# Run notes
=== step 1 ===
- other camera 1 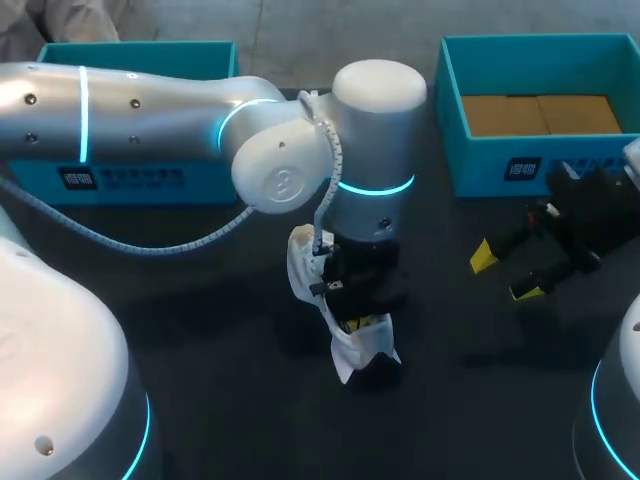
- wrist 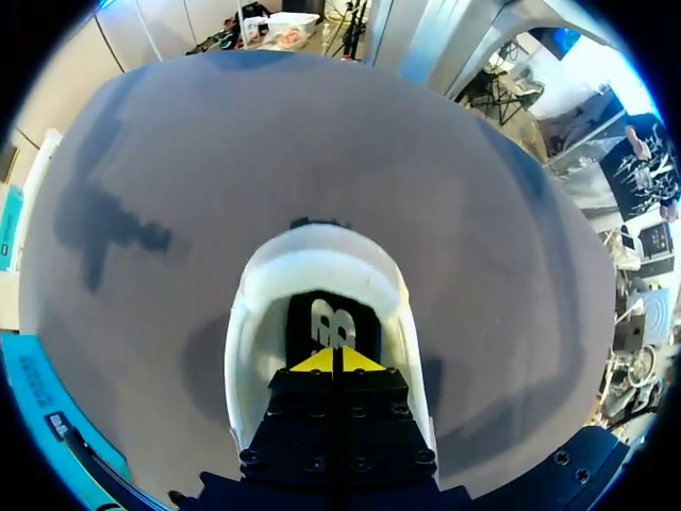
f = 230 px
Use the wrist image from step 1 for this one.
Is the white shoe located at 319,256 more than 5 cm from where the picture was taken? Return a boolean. true
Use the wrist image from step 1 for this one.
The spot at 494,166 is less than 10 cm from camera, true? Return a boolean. false
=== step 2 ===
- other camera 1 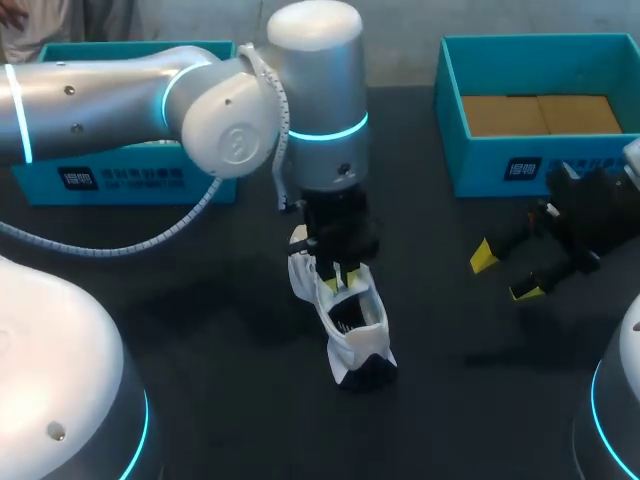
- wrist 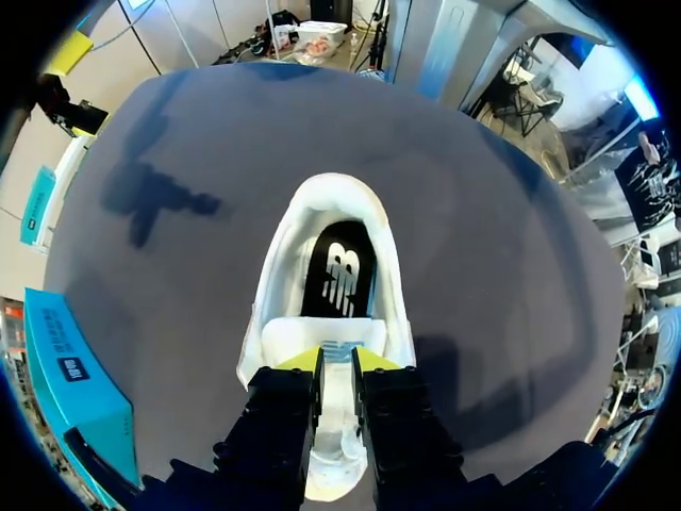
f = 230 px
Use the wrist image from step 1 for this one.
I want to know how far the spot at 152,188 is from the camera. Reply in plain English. The estimated depth of the spot at 152,188 from the camera is 16.7 cm.
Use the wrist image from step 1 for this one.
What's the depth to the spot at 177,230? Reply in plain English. The spot at 177,230 has a depth from the camera of 16.4 cm.
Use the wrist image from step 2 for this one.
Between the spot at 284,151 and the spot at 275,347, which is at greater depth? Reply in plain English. Of the pair the spot at 284,151 and the spot at 275,347, the one farther out is the spot at 284,151.
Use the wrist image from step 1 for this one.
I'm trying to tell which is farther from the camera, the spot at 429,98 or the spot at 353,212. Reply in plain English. Ranking the spot at 429,98 and the spot at 353,212 by depth, the farther comes out as the spot at 429,98.
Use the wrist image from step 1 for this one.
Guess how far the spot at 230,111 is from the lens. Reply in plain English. The estimated depth of the spot at 230,111 from the camera is 19.0 cm.
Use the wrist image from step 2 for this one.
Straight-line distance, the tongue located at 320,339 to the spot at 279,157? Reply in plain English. The Euclidean distance from the tongue located at 320,339 to the spot at 279,157 measures 22.2 cm.
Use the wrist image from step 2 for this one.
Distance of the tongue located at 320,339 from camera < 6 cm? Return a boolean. false
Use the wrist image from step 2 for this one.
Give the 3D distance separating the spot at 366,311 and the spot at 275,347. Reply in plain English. A straight line from the spot at 366,311 to the spot at 275,347 would be 7.7 cm long.
